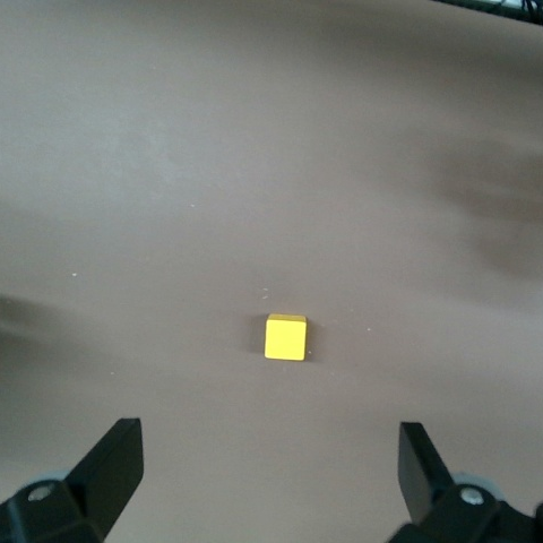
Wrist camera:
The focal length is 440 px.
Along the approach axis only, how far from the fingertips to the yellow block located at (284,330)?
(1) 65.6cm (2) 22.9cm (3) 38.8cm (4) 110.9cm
(3)
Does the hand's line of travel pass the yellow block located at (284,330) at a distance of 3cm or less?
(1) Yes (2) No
(2)
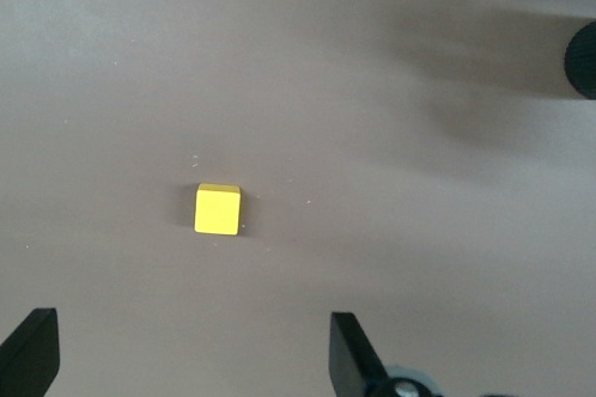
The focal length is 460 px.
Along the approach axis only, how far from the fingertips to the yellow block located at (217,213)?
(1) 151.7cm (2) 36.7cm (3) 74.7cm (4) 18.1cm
(2)
